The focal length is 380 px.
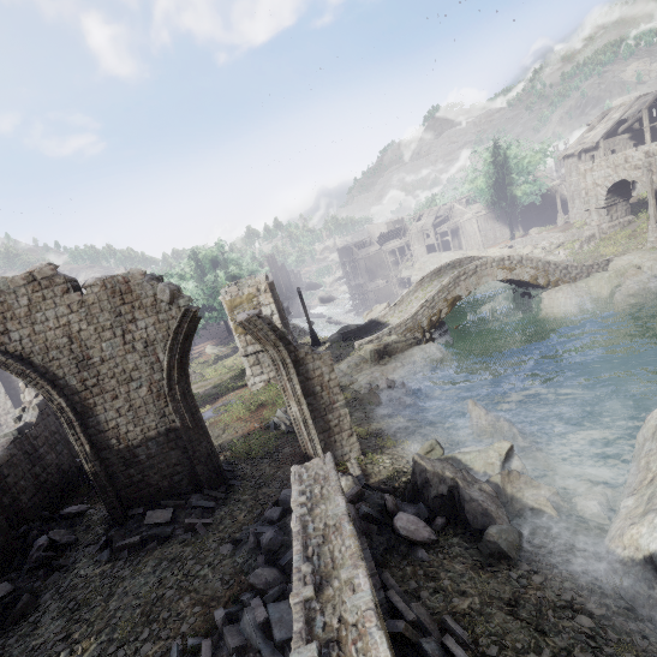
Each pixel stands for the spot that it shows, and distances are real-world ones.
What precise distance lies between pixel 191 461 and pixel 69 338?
4.81 m

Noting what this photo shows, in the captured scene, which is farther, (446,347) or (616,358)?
(446,347)

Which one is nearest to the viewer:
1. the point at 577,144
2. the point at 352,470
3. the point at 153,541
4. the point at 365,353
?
the point at 153,541

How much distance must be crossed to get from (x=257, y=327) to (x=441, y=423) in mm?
8883

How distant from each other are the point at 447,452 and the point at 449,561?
544 cm

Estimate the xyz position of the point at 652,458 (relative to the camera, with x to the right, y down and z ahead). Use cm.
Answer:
(754, 302, 890)

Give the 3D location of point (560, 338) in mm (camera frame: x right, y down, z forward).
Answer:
(13485, 564, 22260)

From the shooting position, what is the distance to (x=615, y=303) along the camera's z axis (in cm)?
2307

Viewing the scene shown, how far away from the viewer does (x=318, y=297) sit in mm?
66663

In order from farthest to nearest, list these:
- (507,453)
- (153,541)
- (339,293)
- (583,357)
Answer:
(339,293) > (583,357) > (507,453) > (153,541)

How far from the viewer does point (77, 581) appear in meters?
9.61

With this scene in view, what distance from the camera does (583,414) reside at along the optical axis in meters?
14.3

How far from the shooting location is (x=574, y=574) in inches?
290

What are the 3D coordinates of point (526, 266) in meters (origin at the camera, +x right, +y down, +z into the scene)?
(13.74, -4.33, 26.52)

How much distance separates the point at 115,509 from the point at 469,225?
193ft

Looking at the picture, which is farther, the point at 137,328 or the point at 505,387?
the point at 505,387

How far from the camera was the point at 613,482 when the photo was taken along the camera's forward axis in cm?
1080

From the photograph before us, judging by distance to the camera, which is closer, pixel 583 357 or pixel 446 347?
pixel 583 357

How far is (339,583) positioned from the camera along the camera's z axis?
4597 millimetres

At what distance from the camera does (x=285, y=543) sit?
8623 millimetres

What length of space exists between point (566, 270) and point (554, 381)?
1295 cm

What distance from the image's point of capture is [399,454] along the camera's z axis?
42.8ft

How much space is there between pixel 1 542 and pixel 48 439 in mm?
5980
